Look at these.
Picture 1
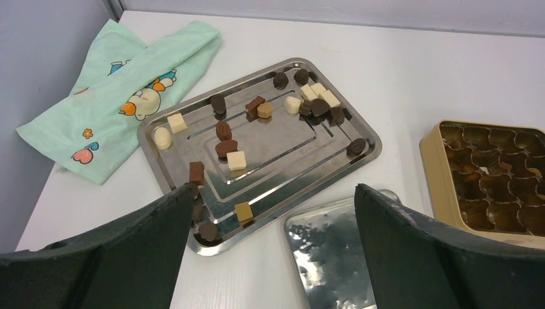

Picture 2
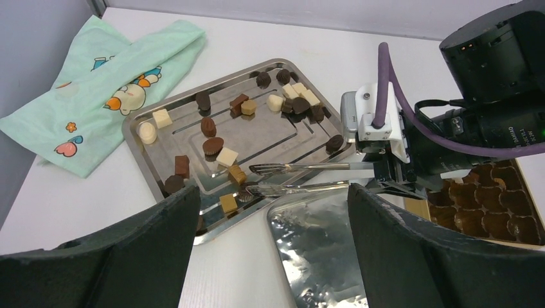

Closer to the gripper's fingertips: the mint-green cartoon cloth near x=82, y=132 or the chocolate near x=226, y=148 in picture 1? chocolate
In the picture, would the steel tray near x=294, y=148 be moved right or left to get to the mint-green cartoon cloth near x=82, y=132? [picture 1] left
